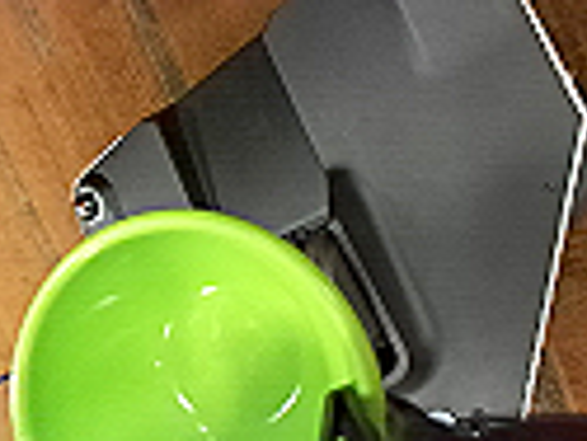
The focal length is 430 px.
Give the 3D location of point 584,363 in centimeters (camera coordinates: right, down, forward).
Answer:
(46.1, 22.8, 66.4)

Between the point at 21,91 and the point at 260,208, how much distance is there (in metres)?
0.865

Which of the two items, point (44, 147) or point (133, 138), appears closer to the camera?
point (133, 138)

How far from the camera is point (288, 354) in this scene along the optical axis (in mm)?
151

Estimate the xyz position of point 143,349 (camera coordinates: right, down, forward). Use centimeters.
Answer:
(-5.6, 4.8, 15.8)

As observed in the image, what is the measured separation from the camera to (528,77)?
0.351m

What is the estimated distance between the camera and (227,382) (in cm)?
15.7

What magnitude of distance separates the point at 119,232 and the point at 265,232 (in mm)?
47

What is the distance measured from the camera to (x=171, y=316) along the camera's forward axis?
159 mm

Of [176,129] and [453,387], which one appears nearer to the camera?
[453,387]

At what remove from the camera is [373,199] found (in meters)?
0.421

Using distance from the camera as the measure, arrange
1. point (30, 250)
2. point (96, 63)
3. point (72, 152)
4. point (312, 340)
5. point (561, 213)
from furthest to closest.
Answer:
1. point (30, 250)
2. point (72, 152)
3. point (96, 63)
4. point (561, 213)
5. point (312, 340)

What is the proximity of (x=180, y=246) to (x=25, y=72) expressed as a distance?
3.684 feet

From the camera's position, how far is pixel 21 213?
1181 millimetres

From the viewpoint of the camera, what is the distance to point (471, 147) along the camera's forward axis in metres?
0.380

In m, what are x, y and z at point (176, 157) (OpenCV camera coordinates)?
(-0.155, -0.084, 0.563)

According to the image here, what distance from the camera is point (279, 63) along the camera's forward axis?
45.5 cm

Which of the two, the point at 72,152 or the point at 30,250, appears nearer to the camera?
the point at 72,152

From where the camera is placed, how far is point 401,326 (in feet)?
1.332

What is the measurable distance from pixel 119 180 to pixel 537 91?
20.60 inches

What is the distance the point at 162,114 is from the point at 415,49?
347 millimetres

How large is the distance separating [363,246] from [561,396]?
1.783 ft

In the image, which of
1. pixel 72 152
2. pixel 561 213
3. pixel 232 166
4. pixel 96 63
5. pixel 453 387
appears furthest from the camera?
pixel 72 152
